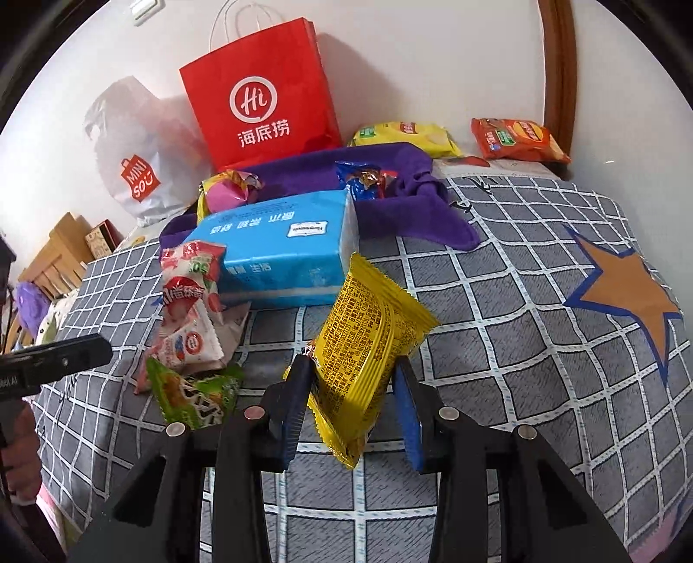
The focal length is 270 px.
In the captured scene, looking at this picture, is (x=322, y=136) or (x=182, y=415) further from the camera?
(x=322, y=136)

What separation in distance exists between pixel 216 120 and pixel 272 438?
0.484 metres

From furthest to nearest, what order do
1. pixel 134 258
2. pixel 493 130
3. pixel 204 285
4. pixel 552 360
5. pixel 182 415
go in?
1. pixel 493 130
2. pixel 134 258
3. pixel 204 285
4. pixel 552 360
5. pixel 182 415

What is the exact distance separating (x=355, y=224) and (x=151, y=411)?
23.3cm

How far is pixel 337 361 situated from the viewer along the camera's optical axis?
103 millimetres

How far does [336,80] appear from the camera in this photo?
1.235 feet

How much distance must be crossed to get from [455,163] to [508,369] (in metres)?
0.349

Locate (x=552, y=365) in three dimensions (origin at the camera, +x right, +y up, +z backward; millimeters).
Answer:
(125, -44, -127)

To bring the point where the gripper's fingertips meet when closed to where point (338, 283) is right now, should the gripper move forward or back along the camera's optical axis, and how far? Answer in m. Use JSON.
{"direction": "forward", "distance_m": 0.049}

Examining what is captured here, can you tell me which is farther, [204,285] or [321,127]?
[321,127]

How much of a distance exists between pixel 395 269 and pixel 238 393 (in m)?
0.154

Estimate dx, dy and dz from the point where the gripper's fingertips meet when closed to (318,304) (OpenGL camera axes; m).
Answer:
(-0.026, 0.030, -0.070)

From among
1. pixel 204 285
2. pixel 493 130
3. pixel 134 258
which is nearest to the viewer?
pixel 204 285

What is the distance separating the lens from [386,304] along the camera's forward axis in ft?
0.332

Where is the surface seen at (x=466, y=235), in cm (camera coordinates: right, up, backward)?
(10.2, 5.3, -21.8)

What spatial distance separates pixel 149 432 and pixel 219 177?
26.5 centimetres

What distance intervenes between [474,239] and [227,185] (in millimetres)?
253

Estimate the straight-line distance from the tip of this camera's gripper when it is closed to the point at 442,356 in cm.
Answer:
6.2

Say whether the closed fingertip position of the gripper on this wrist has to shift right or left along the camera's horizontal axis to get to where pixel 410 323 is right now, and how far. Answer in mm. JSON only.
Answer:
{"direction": "right", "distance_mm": 23}

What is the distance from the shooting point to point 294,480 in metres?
0.115

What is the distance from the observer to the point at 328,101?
35.4 centimetres

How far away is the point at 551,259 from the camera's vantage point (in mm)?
191

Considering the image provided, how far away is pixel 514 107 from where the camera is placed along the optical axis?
373 mm

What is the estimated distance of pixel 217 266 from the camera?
0.560 feet

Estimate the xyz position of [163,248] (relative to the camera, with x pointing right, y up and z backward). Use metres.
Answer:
(-0.242, 0.060, -0.277)

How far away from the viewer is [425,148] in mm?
371

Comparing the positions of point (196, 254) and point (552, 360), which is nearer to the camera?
point (552, 360)
